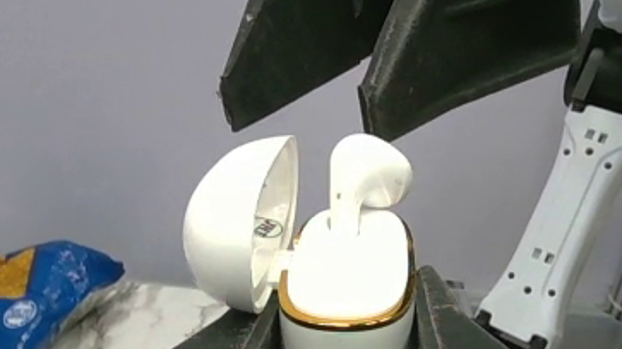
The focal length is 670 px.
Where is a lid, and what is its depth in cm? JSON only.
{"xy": [237, 224], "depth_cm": 10.4}
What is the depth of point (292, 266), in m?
0.117
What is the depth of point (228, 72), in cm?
18.1
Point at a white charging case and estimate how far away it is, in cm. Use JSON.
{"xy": [345, 288], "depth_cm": 11.0}
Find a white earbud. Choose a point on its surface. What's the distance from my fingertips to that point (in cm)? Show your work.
Where the fingertips would meet: pixel (352, 282), depth ≈ 14.9 cm
White earbud: pixel (370, 171), depth ≈ 13.9 cm
Ahead = object depth - fingertip depth = 13.9 - 14.9 = -1.0 cm
Right of the fingertips ≈ 0.4 cm
Down from the fingertips ≈ -2.4 cm
Straight-line distance = √(ahead² + right² + down²) = √((-1.0)² + 0.4² + (-2.4)²) = 2.6 cm
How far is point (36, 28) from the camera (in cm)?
69.0
